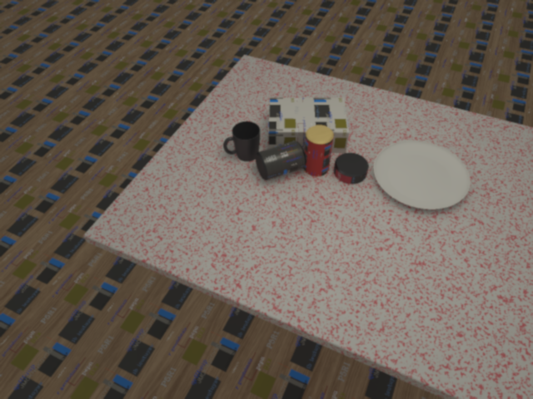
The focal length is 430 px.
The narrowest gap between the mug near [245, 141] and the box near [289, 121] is 2.1 cm.
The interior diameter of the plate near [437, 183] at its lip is 22.9 cm.
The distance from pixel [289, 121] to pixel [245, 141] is 13.7 cm.
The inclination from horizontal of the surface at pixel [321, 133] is 0 deg.
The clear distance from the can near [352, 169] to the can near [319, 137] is 1.2 cm.
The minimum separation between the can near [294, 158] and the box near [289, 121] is 1.1 cm.
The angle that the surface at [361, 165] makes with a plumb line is 90 deg.
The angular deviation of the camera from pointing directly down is 40 deg.
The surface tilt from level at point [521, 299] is 0 deg.
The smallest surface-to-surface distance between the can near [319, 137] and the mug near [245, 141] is 11.9 cm.
